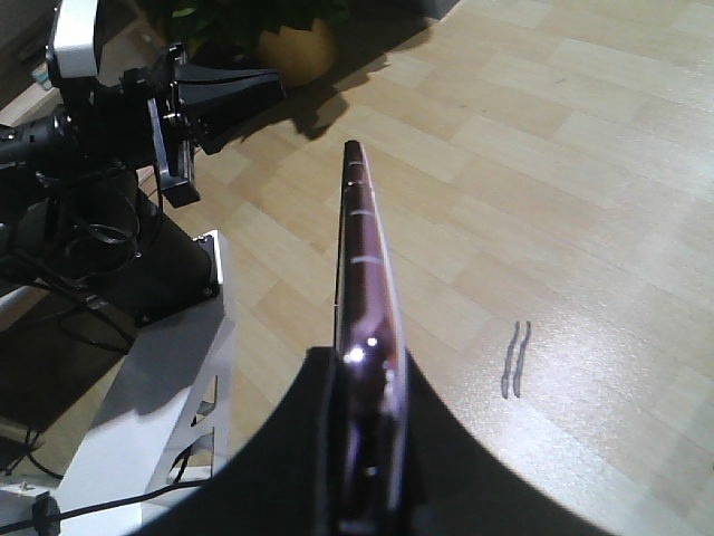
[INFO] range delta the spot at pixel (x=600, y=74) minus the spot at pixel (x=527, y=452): 47 centimetres.
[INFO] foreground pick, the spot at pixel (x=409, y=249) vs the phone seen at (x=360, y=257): The phone seen at (x=360, y=257).
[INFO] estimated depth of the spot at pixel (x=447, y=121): 165 centimetres.
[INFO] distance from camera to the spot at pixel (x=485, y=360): 121 centimetres.
